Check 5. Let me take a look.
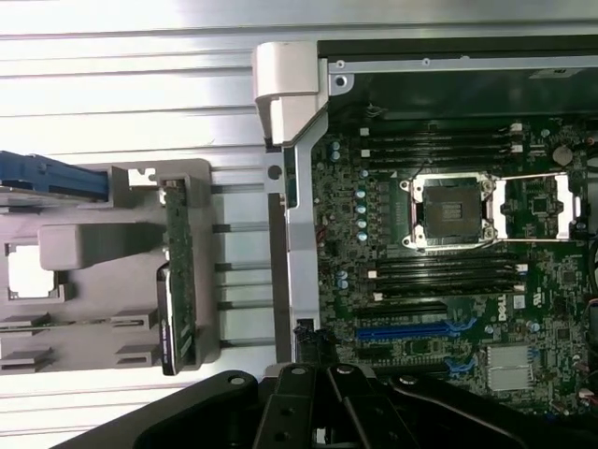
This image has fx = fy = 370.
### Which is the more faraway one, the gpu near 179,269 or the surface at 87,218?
the surface at 87,218

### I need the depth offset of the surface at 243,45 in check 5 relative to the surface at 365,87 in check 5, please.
5.2 in

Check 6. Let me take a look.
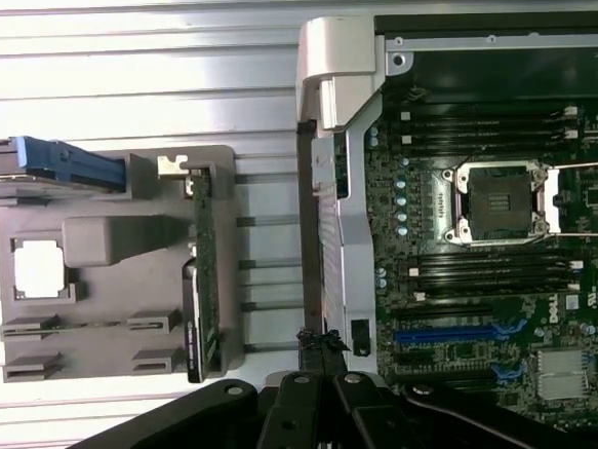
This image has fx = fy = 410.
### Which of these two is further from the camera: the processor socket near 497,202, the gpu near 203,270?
the processor socket

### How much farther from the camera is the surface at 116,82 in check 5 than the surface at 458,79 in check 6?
3.5 in

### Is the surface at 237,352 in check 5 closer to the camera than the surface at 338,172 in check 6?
no

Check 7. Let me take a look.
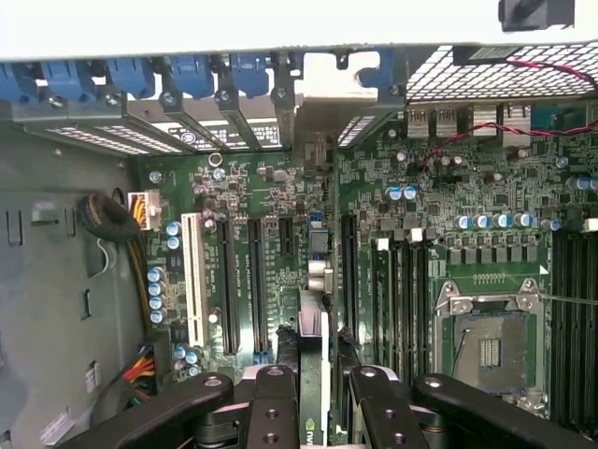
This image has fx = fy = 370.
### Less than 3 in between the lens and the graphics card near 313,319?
no

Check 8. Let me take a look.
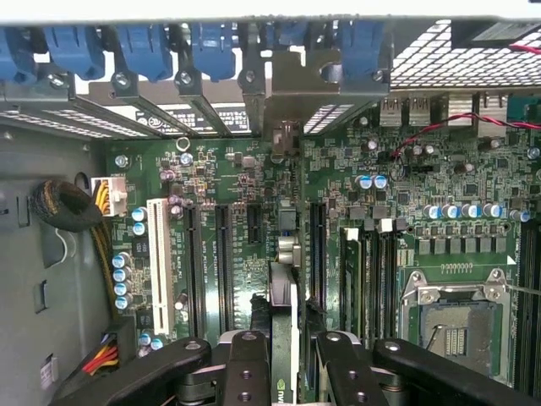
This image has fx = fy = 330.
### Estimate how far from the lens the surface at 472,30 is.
3.2 in

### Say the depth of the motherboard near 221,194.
8.6 in

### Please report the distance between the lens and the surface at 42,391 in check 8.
6.3 in

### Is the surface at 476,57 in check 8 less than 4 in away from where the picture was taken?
no

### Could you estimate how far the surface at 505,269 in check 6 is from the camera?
14.3 in

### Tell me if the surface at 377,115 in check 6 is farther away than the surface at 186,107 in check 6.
no

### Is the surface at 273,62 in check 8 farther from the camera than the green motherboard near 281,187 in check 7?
no

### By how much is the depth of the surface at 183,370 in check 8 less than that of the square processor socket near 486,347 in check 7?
6.4 in

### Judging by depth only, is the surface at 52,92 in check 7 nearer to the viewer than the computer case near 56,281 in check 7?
yes

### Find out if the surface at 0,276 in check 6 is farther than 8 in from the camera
yes

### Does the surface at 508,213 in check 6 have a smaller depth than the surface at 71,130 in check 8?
no

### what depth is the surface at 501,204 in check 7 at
9.7 in

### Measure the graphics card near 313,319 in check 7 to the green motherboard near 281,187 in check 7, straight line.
4.8 in

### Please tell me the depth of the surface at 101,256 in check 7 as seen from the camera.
8.0 in

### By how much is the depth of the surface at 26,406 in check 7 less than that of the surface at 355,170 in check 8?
2.8 in

